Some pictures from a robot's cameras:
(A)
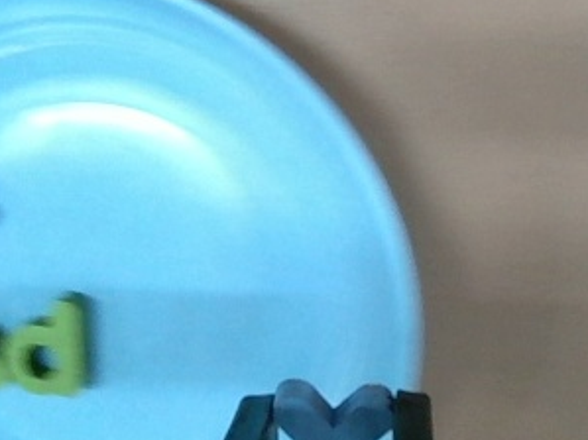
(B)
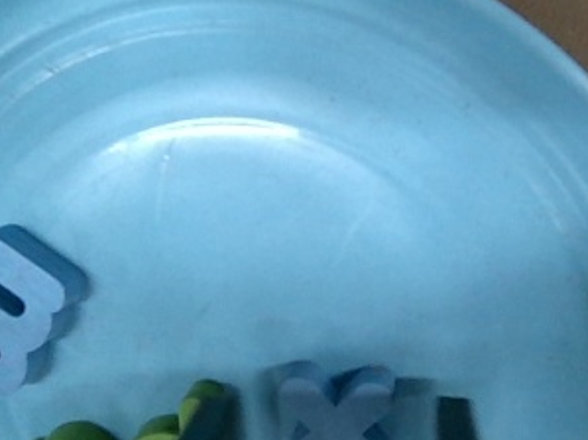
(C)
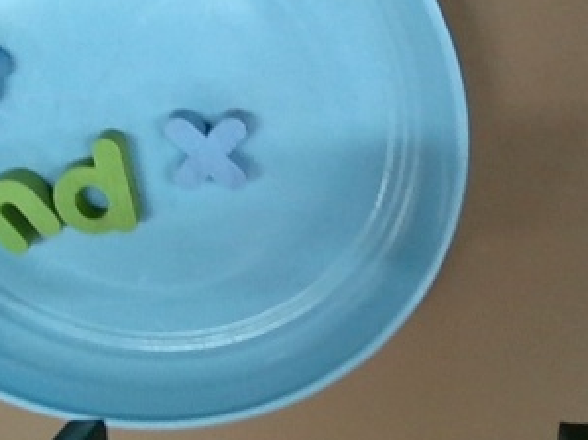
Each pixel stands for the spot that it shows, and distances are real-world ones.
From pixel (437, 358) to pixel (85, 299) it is 0.126 metres.
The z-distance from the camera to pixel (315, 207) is 0.247 metres.
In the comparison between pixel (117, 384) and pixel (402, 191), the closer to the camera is pixel (402, 191).
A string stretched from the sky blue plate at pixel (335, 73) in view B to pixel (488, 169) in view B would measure 0.035 metres.
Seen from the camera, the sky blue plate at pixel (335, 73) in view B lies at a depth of 0.148 metres.
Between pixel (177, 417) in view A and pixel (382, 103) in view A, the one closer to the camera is pixel (382, 103) in view A.
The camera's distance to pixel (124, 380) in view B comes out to 0.182 metres.
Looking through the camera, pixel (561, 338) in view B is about 0.153 metres away.
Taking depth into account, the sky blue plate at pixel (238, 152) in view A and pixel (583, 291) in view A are 0.111 metres apart.
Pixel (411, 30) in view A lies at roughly 0.212 metres from the camera.
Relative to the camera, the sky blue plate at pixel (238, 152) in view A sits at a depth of 0.225 metres.
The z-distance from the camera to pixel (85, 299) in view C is 0.271 metres.
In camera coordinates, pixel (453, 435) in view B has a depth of 0.143 metres.
